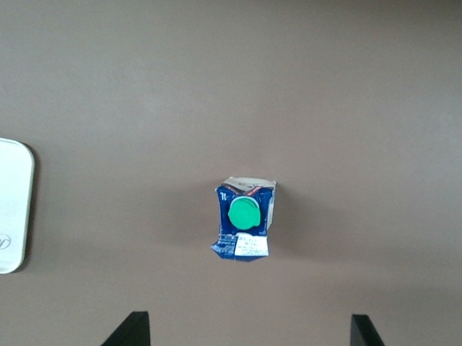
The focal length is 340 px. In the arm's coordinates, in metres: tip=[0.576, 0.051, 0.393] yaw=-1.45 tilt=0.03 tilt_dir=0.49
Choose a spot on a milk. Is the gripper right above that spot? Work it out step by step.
Milk: at (243, 216)
Going straight down, the gripper lands at: (266, 237)
Offset right in the picture ≈ -0.023 m
Offset up in the picture ≈ 0.025 m
Picture right, in the arm's axes = (cos(yaw), sin(yaw)) = (cos(-1.45), sin(-1.45)) = (0.121, -0.993)
Picture up, in the arm's axes = (-sin(yaw), cos(yaw)) = (0.993, 0.121)
Move = offset right · picture right + offset up · picture up = -0.023 · (0.121, -0.993) + 0.025 · (0.993, 0.121) = (0.022, 0.026) m
Target = tip + move = (0.576, 0.051) + (0.022, 0.026) = (0.598, 0.077) m
Length of the move = √(0.022² + 0.026²) = 0.034 m
Lined up (within 0.02 m)? 0.034 ≥ 0.02, so no
